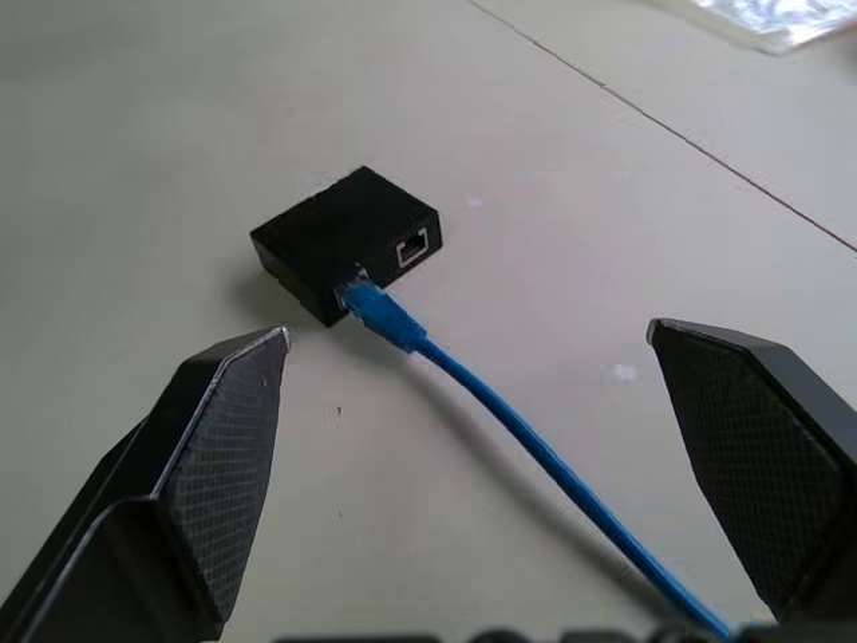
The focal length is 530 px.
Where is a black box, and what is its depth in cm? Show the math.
Pixel: (362, 227)
Edge pixels: (282, 284), (410, 195)
Size in the image = √((410 - 282)² + (284 - 195)²) = 156 px
Real size ≈ 5.6 cm
Distance from the camera = focal length · real size / size in the image = 530 · 5.6 / 156 = 19.0 cm
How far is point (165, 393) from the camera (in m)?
0.07
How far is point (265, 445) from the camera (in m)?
0.09
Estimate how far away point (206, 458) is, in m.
0.07
